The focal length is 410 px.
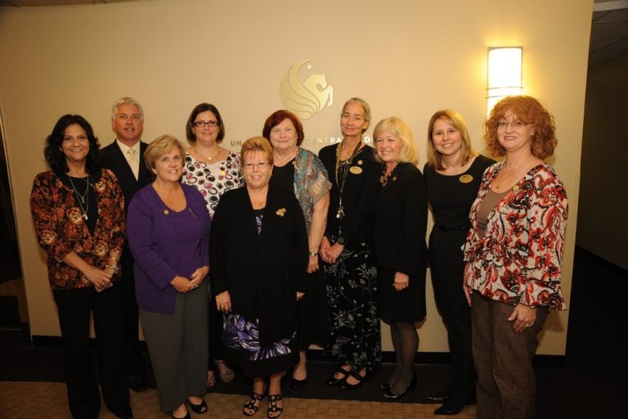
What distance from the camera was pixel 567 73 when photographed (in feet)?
10.4

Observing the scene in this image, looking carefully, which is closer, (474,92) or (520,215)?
(520,215)

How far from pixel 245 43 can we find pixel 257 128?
0.70m

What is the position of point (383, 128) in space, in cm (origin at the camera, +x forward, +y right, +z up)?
(272, 47, 54)

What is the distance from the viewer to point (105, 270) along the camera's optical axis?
2.53m

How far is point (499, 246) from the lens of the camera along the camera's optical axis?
2.04 meters

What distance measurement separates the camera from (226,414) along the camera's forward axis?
2.79 meters

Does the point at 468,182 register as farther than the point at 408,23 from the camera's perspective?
No

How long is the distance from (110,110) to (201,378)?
2454mm

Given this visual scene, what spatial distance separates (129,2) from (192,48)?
2.22ft

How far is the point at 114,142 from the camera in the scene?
3.05 meters

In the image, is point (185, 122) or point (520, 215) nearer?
point (520, 215)

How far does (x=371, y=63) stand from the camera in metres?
3.32

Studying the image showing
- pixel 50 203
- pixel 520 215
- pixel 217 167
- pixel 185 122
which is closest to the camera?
pixel 520 215

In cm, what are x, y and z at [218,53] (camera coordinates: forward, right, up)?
(345, -81, 132)

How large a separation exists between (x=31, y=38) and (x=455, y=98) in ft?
12.2

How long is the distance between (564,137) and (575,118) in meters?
0.16

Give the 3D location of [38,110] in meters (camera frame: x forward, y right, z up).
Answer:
(3.69, -2.49, 0.90)

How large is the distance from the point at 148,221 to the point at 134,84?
1.76 m

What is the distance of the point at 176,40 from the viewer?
348cm

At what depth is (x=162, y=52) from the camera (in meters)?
3.50

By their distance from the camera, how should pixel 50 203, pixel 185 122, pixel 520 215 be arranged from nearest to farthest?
pixel 520 215 < pixel 50 203 < pixel 185 122

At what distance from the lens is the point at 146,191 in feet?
8.04
